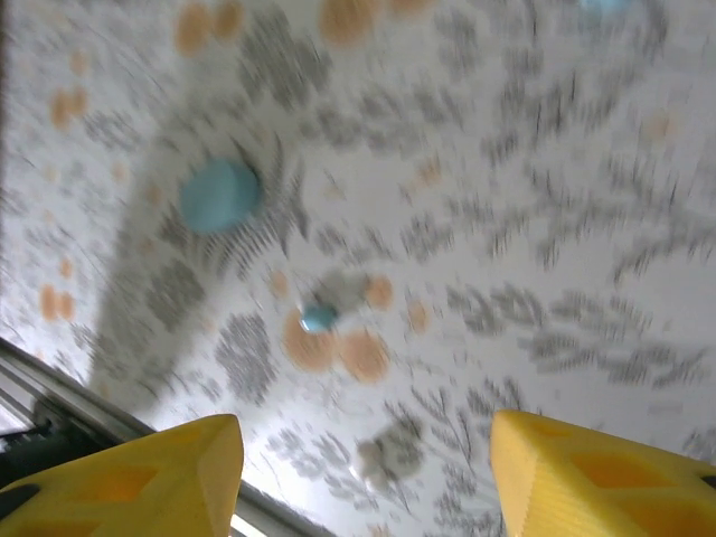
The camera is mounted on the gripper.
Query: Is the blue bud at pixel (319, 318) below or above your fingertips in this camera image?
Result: In the camera image, the blue bud at pixel (319, 318) is above the fingertips.
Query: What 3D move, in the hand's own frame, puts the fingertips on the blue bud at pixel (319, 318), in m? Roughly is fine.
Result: Move the gripper 0.02 meters left, 0.06 meters down and 0.15 meters forward.
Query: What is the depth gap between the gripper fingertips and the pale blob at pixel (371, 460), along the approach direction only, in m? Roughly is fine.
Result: 0.11 meters.
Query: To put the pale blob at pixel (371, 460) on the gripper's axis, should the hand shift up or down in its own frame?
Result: Move the gripper down.
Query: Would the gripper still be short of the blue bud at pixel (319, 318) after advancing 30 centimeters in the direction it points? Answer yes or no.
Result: No.
